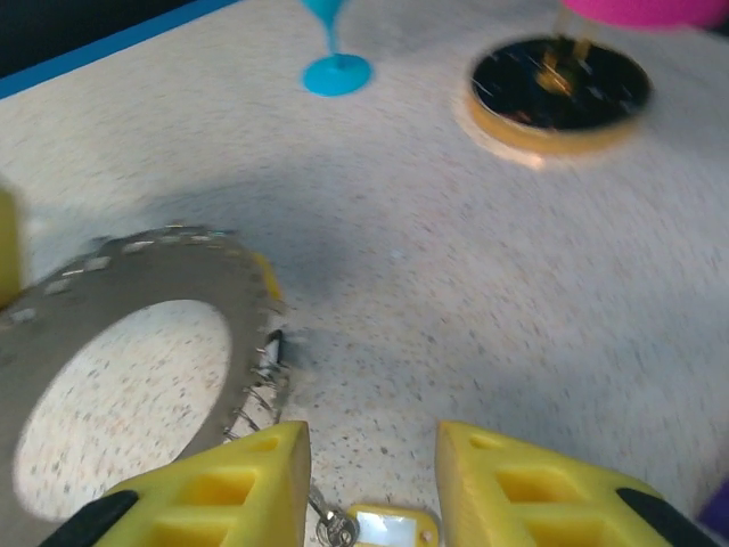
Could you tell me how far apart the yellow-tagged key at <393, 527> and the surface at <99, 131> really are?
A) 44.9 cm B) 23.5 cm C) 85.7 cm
A) 44.9 cm
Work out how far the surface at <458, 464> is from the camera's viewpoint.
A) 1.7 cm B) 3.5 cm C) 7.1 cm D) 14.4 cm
C) 7.1 cm
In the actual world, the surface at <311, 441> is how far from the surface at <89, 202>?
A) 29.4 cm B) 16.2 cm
A) 29.4 cm
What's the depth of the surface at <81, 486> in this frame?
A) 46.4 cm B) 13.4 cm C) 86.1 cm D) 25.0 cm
D) 25.0 cm
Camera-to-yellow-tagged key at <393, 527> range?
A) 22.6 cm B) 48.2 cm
A) 22.6 cm
